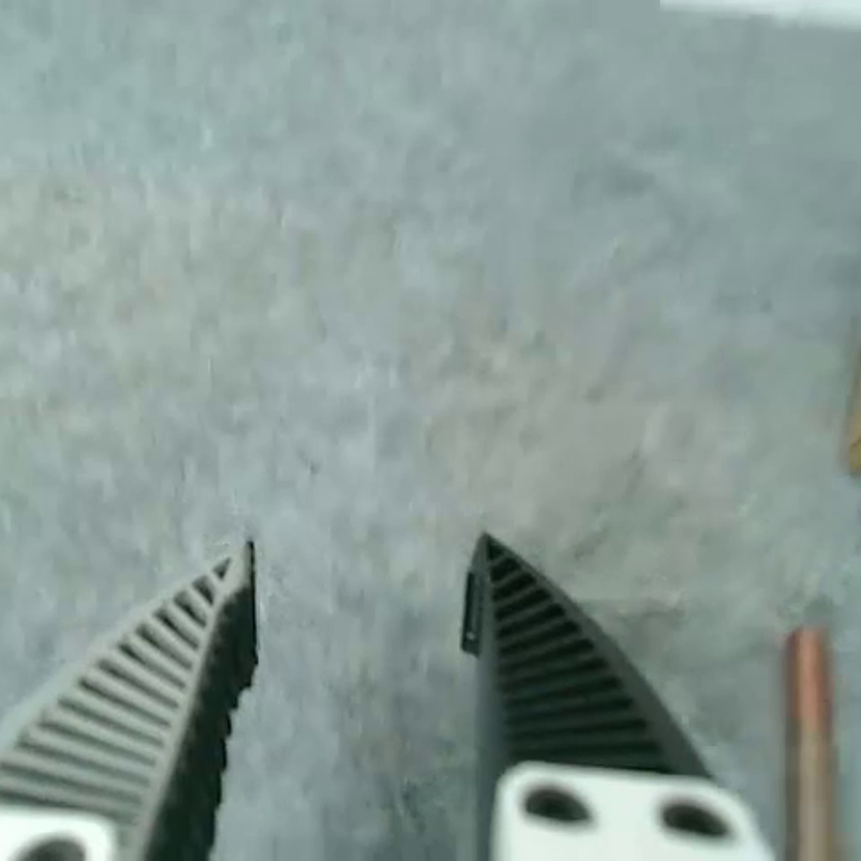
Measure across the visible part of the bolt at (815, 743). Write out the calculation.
True span ≈ 1.1 cm
Edges: (786, 743), (834, 743)
Span in the image = 834 − 786 = 48 px
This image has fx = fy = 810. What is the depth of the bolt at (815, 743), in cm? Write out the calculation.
Distance = focal length × true span ÷ span in the image = 810 × 1.1 ÷ 48 = 18.6 cm
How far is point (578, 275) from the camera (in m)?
0.254
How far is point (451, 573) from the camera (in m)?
0.200
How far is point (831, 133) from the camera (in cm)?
30.3
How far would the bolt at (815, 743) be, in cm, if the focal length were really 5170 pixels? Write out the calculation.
Distance = focal length × true span ÷ span in the image = 5170 × 1.1 ÷ 48 = 118.5 cm
